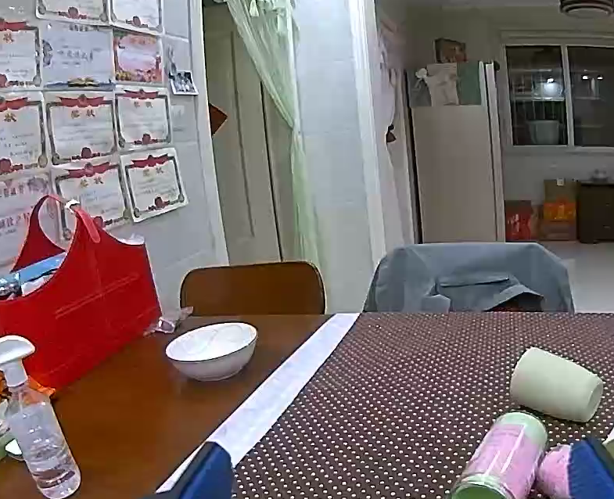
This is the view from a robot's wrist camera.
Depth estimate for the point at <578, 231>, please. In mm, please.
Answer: ~4291 mm
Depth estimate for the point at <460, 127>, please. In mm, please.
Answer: ~3804 mm
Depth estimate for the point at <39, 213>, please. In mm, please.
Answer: ~1061 mm
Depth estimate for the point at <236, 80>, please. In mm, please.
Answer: ~2565 mm
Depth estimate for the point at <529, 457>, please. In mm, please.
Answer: ~392 mm
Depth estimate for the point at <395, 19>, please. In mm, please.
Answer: ~3729 mm
